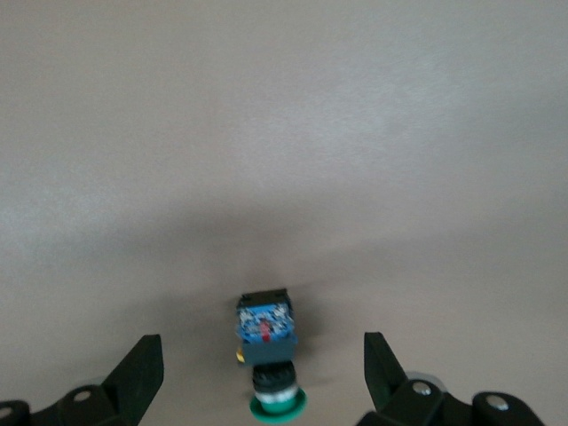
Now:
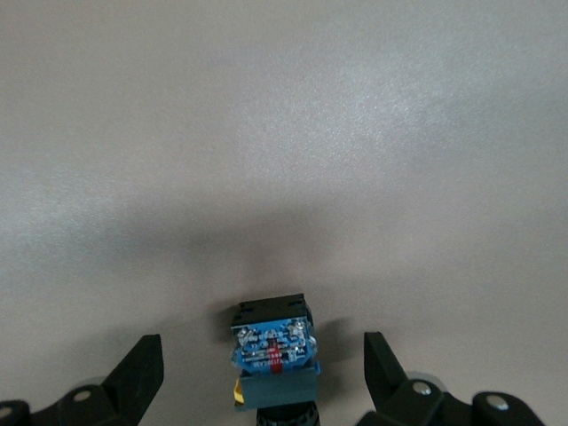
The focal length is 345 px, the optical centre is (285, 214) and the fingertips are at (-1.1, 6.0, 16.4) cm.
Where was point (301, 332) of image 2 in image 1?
[283, 314]
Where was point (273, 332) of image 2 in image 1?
[264, 313]
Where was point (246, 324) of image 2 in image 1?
[245, 307]
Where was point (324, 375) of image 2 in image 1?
[299, 344]
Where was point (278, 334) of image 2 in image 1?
[267, 315]
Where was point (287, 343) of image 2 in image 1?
[273, 321]
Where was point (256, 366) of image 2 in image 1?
[253, 336]
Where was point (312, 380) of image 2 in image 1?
[291, 346]
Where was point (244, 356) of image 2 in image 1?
[244, 329]
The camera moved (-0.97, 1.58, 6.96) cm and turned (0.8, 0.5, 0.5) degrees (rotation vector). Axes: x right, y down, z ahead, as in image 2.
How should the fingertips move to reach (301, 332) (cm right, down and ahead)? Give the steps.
Match in image 1: (283, 314)
Lens distortion: small
With the camera's turn undone = (283, 314) rotated by (-0.8, -0.5, -0.5) degrees = (281, 319)
Parallax in x = 281 - 301 = -20 px
Pixels from centre = 281 - 285 = -4 px
Depth = (focal length · move right - pixels from centre · move ahead) / parallax = (345 · (-0.97) - (-4) · 6.96) / (-20) = (-334.65 - (-27.84)) / (-20) = -306.81 / (-20) = 15.3 cm
Right of the camera = (x - centre x) · depth / focal length = (301 - 285) · 15.3 / 345 = 0.7 cm
Down from the camera = (y - centre y) · depth / focal length = (332 - 214) · 15.3 / 345 = 5.2 cm
Offset = (right, down, depth) - fingertips = (0.7, 5.2, 15.3) - (-1.1, 6.0, 16.4) = (1.8, -0.8, -1.1) cm
Is that point where the fingertips would close? yes
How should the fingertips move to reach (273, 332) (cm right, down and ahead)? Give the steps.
Match in image 1: (264, 313)
Lens distortion: small, but there's too little parallax to triangulate reliably
Estimated depth ≈ 14.6 cm
Right of the camera = (x - centre x) · depth / focal length = (273 - 285) · 14.6 / 345 = -0.5 cm
Down from the camera = (y - centre y) · depth / focal length = (332 - 214) · 14.6 / 345 = 5.0 cm
Offset = (right, down, depth) - fingertips = (-0.5, 5.0, 14.6) - (-1.1, 6.0, 16.4) = (0.6, -1.0, -1.8) cm
Is that point where the fingertips would close? maybe
